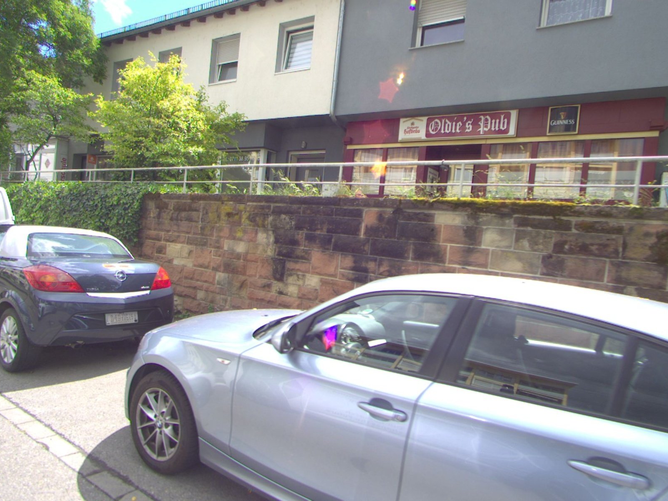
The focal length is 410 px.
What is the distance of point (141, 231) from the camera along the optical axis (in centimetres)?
721

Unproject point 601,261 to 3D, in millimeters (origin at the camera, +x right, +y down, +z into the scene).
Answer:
(2306, 95, 3525)

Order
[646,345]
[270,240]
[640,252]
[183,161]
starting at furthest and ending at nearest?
[183,161] > [270,240] > [640,252] > [646,345]

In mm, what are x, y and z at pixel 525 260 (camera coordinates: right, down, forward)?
(1807, 91, 3873)

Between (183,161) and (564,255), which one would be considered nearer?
(564,255)

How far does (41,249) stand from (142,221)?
2591 millimetres

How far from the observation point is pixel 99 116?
7.67 metres

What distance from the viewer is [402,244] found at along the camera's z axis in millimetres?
4521

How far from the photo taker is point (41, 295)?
3.90 m

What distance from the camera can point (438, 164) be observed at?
14.9ft

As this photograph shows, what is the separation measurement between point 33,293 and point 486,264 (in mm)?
4334

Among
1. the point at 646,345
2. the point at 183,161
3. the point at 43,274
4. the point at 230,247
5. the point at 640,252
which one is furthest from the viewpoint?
the point at 183,161

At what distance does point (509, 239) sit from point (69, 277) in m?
4.30

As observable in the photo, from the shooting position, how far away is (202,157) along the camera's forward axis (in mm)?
8296

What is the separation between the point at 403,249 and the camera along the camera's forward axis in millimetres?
4491

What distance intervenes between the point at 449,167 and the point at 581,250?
60.4 inches

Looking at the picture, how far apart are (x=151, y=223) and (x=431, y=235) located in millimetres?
4961

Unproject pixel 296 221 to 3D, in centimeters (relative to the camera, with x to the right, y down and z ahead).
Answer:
(-49, -37, 537)

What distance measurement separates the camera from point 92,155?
51.7ft

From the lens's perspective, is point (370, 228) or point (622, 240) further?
point (370, 228)

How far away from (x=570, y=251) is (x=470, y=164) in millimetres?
1303

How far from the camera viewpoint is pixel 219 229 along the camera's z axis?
6.17 meters
